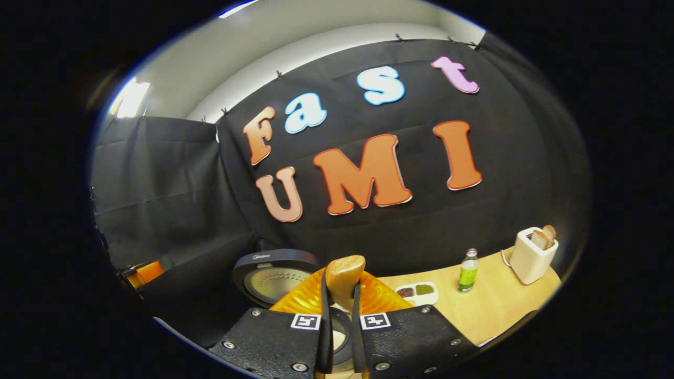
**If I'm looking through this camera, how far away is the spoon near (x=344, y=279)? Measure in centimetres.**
10.3 centimeters.

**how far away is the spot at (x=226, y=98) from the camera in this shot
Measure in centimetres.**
94.1 centimeters.

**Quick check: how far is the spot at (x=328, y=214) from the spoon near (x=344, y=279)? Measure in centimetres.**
68.0 centimeters.

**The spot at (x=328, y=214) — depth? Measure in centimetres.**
77.8 centimeters.

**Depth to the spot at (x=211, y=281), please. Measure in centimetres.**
58.0 centimeters.

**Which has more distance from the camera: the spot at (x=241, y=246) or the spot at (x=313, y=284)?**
The spot at (x=241, y=246).

